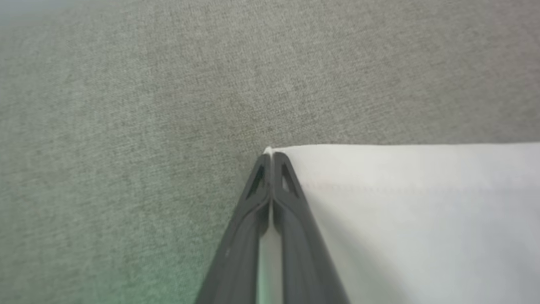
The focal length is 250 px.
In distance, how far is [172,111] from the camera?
9.1cm

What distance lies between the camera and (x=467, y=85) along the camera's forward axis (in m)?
0.094

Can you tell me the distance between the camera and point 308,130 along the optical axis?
91mm

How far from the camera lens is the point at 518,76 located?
0.095m

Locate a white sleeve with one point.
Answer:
(440, 224)

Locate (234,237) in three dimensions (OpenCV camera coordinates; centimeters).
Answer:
(-1.0, 2.4, 6.7)

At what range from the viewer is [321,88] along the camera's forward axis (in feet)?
0.306

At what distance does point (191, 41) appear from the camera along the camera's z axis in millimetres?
103

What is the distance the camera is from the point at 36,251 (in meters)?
0.077

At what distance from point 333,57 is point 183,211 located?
0.080 m

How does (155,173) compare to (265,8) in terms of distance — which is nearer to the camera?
(155,173)

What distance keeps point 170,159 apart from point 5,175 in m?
0.062

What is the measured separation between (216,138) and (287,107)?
2.8cm

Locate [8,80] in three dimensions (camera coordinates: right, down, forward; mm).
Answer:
(-112, -31, 98)

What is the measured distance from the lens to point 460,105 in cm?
9.2

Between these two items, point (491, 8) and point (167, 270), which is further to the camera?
point (491, 8)

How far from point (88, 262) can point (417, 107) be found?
0.127 meters
